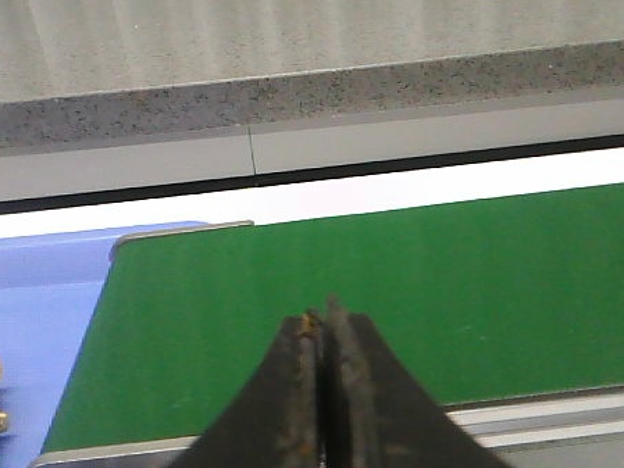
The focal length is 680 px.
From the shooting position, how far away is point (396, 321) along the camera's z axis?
29.9 cm

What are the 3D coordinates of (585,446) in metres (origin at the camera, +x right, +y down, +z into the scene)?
(0.104, 0.080, 0.263)

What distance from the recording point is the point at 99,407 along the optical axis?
27.2cm

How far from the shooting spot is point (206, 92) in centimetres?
52.4

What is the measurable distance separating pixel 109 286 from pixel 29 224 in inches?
9.24

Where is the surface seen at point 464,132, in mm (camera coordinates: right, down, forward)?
(126, -84, 559)

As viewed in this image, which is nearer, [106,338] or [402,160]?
[106,338]

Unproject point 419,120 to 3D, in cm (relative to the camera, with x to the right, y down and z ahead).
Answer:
(8.7, -9.3, 55.0)

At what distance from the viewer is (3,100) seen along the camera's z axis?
0.520 metres

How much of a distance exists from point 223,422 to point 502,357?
0.684 ft

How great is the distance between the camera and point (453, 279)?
32.0 cm

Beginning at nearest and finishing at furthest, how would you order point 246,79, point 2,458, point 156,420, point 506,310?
point 156,420 < point 506,310 < point 2,458 < point 246,79

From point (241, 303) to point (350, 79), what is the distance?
0.264 m

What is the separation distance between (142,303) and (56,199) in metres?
0.280

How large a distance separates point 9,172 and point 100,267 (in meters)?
0.153

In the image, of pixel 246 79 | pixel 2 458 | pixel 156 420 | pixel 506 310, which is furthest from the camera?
pixel 246 79

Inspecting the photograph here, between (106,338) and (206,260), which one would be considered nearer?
(106,338)

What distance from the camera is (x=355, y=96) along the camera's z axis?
534 millimetres

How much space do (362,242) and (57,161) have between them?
1.000ft

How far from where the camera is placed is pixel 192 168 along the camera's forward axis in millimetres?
560

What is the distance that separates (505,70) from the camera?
1.738ft

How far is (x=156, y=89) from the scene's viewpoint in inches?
20.45

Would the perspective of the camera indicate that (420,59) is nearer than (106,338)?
No
